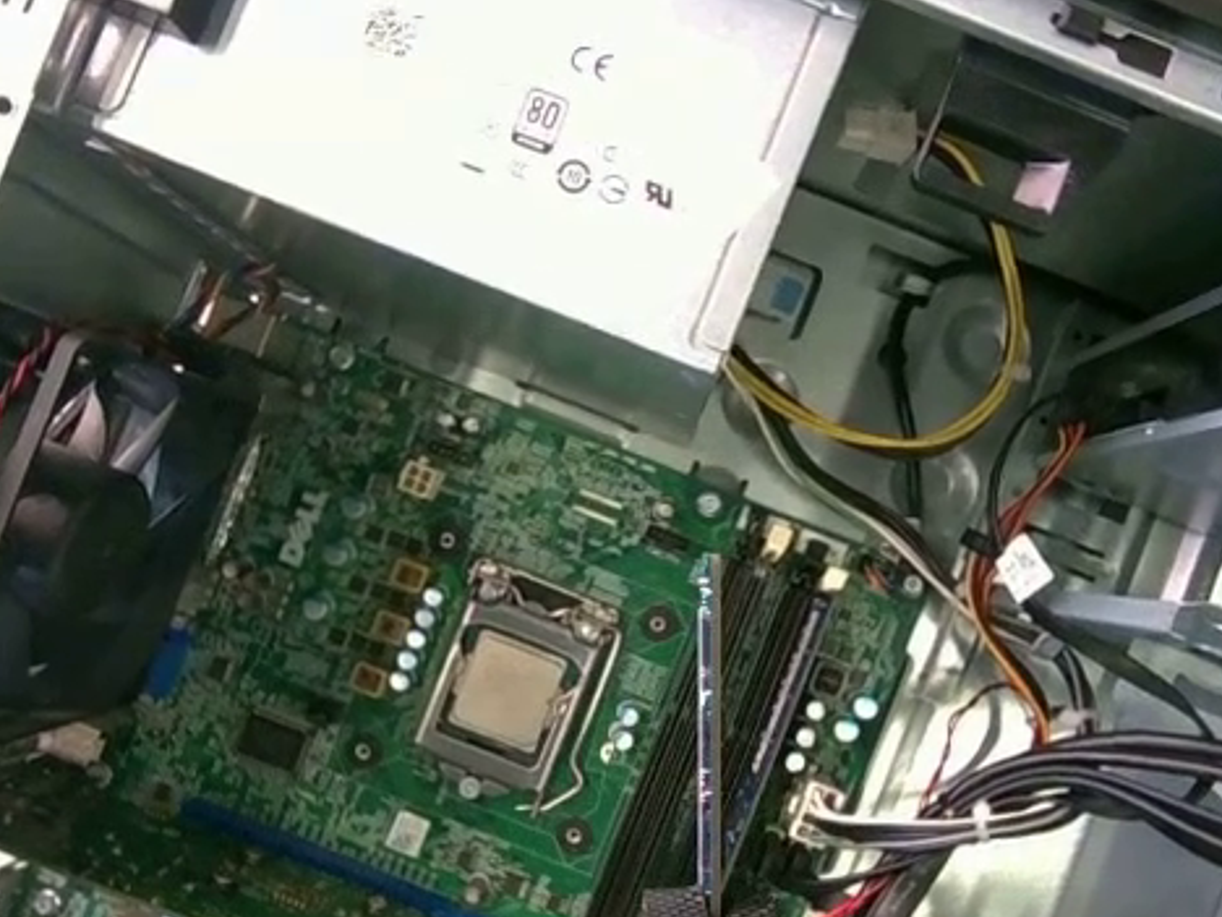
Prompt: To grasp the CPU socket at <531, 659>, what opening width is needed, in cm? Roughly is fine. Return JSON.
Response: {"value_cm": 5}

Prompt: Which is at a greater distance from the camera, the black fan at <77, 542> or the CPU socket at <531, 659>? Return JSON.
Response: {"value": "CPU socket"}

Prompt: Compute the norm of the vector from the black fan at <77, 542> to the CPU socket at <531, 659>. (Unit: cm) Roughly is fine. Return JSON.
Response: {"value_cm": 14}

